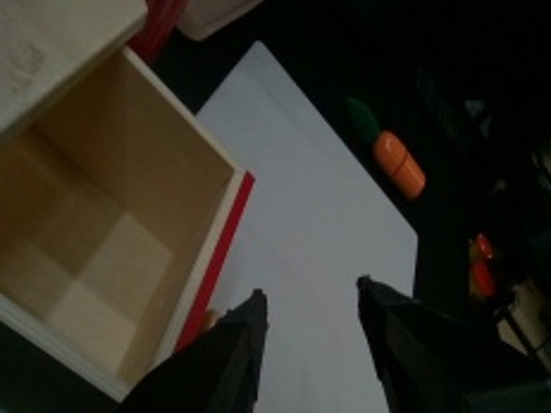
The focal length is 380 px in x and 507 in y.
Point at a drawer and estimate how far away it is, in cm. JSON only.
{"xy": [120, 213], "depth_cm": 23.6}
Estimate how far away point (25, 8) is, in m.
0.146
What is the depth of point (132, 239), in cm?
23.5
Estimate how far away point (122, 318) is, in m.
0.217
